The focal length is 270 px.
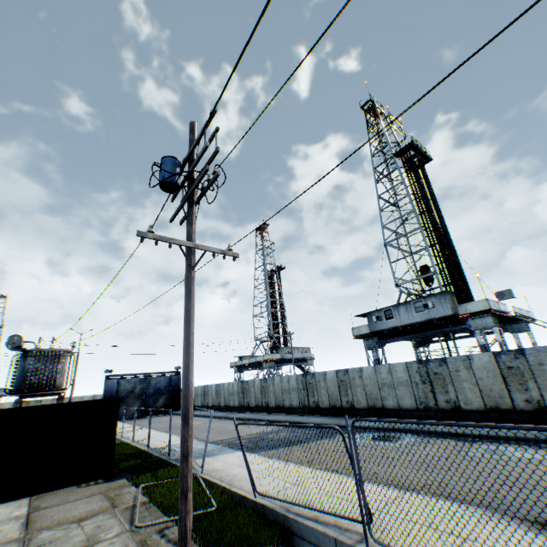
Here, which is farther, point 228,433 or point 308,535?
point 228,433

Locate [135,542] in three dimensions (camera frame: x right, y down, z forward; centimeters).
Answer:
(-308, 600, 611)

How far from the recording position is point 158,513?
7.46 metres

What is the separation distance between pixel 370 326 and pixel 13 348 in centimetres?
2676

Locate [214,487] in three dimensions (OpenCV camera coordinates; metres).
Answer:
(-2.00, 7.20, 9.20)

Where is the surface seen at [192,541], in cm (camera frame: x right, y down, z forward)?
(-175, 579, 591)

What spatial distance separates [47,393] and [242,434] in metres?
12.9

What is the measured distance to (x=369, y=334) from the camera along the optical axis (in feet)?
80.6

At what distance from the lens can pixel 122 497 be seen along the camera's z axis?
8.92 meters

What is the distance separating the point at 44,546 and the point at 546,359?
1966 centimetres

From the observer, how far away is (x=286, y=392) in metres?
26.8

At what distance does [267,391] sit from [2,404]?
30.1 metres

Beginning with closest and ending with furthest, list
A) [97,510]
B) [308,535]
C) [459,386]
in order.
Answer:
[308,535], [97,510], [459,386]

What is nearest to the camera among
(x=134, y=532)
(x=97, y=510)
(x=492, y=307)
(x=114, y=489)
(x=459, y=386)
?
(x=134, y=532)

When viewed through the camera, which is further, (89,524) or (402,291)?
(402,291)

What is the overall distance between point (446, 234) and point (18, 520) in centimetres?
3359

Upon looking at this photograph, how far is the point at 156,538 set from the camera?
6.16 meters

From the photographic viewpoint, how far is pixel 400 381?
60.1 ft

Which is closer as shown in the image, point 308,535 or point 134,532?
point 308,535

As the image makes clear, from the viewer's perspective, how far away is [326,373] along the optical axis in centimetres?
2330

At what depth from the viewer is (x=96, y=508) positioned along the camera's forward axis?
27.0 ft

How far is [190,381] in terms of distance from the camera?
514 centimetres

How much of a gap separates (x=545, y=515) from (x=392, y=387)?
13168mm
